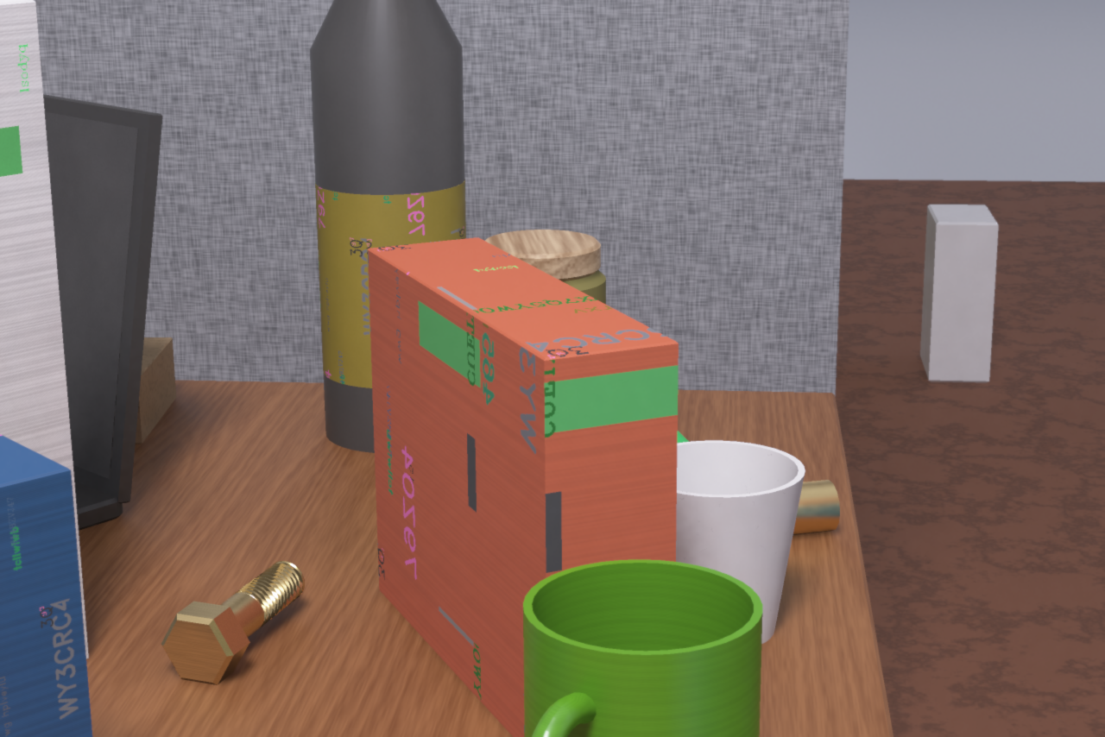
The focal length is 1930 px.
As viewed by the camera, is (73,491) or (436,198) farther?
(436,198)

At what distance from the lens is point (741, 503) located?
32.95 inches

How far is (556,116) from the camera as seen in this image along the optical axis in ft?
4.523

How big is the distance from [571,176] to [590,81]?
7.0cm

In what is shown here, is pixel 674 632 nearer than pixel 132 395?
Yes

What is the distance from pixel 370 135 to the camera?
3.561ft

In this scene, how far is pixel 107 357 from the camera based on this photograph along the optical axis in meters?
1.034

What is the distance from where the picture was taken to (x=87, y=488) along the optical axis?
1.048 metres

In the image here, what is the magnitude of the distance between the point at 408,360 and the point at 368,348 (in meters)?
0.271

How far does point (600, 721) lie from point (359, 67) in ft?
1.809

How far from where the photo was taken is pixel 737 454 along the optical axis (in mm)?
905

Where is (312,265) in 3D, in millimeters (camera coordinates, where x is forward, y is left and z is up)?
(1426, 177, 76)

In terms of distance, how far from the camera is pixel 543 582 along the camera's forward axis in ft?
2.184

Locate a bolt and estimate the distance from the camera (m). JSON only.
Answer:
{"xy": [227, 626], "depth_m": 0.836}

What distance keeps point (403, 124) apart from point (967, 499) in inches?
77.60

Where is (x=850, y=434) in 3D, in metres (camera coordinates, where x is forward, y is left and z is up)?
(3.196, -0.494, -0.109)

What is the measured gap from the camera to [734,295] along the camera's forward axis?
1404 mm
